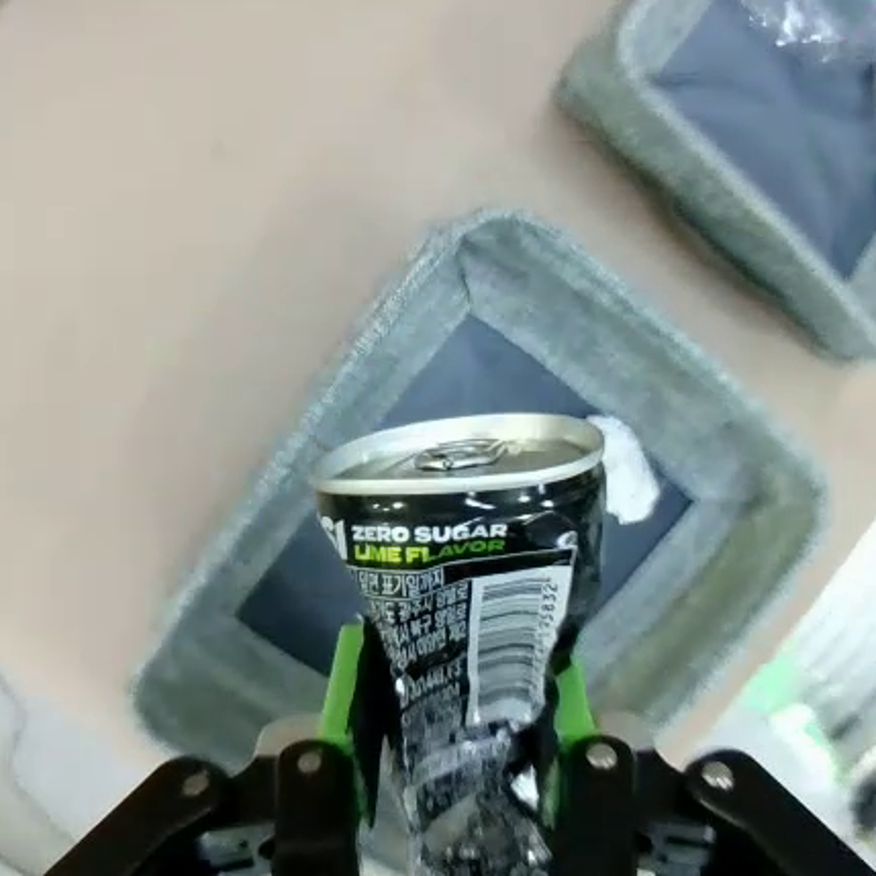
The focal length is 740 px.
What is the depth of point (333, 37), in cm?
32.7
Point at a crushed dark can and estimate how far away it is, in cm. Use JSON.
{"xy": [466, 654], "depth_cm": 11.5}
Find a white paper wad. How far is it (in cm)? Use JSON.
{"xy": [629, 470], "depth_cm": 35.1}
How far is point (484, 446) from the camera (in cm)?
12.3
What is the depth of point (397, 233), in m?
0.353
